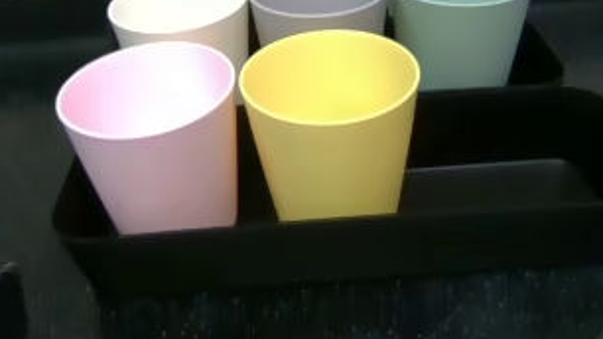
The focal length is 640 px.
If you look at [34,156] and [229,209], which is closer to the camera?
[229,209]

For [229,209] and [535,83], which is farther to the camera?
[535,83]

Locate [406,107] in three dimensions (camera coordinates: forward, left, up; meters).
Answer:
(0.242, -0.040, 0.024)

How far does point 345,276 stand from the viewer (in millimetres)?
287

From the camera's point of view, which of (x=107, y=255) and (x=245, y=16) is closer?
(x=107, y=255)

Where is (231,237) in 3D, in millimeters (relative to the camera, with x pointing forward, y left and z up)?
(264, 29, -27)

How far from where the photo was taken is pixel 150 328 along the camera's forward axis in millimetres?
281

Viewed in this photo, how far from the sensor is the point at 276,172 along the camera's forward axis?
10.31 inches

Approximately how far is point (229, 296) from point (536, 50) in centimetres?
21.7

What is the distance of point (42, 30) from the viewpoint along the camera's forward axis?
0.499 m

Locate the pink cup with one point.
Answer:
[150, 136]

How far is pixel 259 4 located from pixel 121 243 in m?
0.143

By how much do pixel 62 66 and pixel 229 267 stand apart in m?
0.271

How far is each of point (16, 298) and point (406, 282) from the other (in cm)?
21.4

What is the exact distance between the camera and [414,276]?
291 millimetres

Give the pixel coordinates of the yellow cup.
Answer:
[332,121]

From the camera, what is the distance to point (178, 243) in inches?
10.46

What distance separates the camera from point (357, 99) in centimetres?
29.1

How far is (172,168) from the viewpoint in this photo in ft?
0.834
